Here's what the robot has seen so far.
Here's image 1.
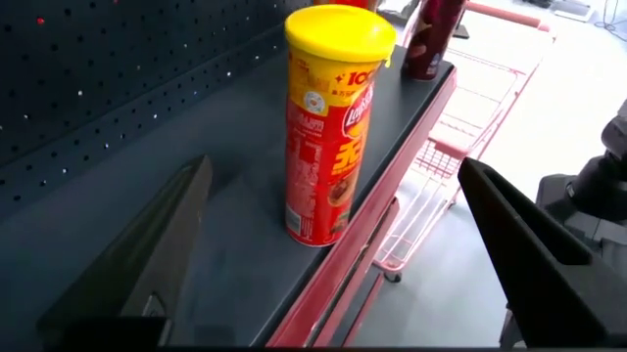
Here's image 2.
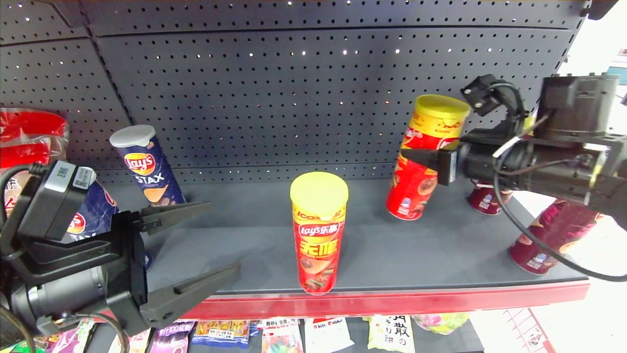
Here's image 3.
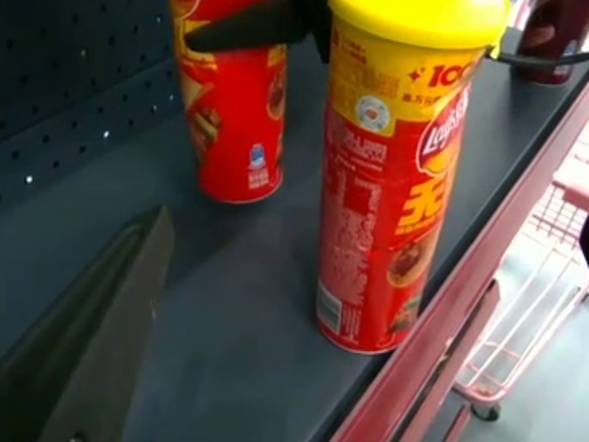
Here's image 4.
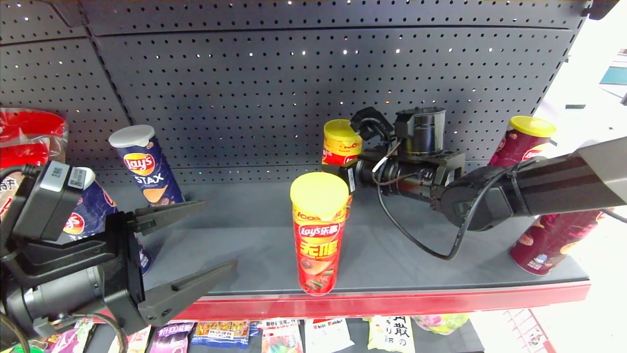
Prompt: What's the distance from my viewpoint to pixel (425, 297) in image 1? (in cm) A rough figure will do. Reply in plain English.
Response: The z-distance from the camera to pixel (425, 297) in image 1 is 130 cm.

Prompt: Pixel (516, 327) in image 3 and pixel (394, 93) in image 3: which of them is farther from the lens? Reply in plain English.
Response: Comparing pixel (394, 93) in image 3 and pixel (516, 327) in image 3, the more distant object is pixel (516, 327) in image 3.

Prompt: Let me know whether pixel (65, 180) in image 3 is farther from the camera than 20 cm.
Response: yes

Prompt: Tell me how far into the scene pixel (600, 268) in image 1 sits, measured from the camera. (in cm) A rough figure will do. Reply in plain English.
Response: The range from the camera to pixel (600, 268) in image 1 is 8 cm.

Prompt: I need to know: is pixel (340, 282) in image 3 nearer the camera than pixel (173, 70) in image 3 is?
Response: yes

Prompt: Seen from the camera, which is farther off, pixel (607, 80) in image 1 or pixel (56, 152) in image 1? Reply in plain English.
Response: Comparing pixel (56, 152) in image 1 and pixel (607, 80) in image 1, the more distant object is pixel (607, 80) in image 1.

